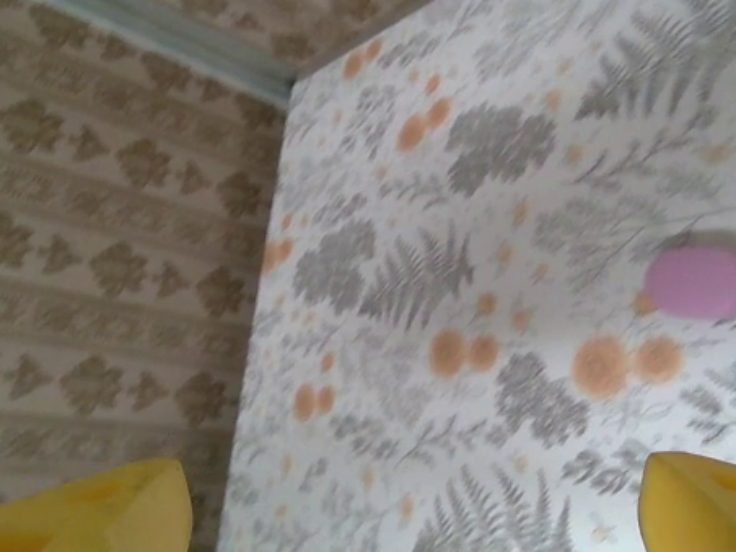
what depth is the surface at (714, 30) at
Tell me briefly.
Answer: Roughly 402mm from the viewpoint.
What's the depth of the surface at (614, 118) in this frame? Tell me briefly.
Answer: Roughly 452mm.
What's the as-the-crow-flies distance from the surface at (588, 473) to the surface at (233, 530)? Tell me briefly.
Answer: Just about 478mm.
